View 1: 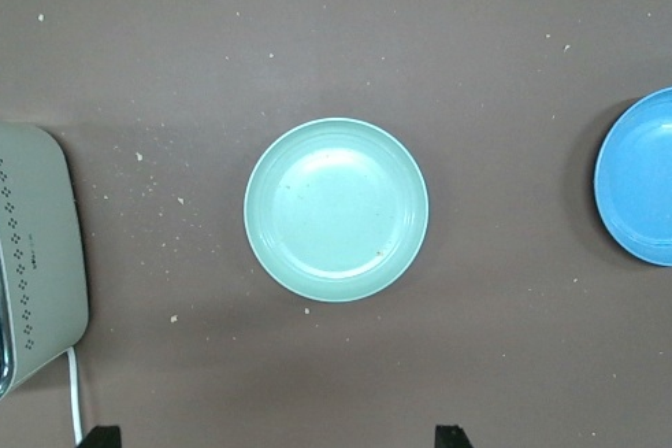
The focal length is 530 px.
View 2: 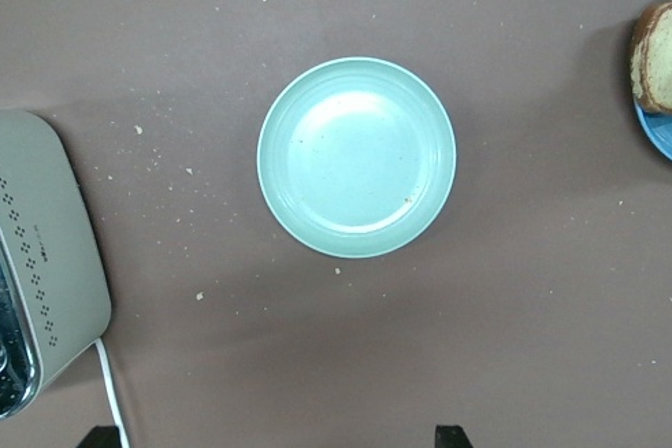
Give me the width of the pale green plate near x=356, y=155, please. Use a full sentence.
The true width of the pale green plate near x=356, y=155 is 20 centimetres.
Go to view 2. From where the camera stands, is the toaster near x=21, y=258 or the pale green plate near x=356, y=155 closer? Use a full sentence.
Of the toaster near x=21, y=258 and the pale green plate near x=356, y=155, the camera is closer to the toaster.
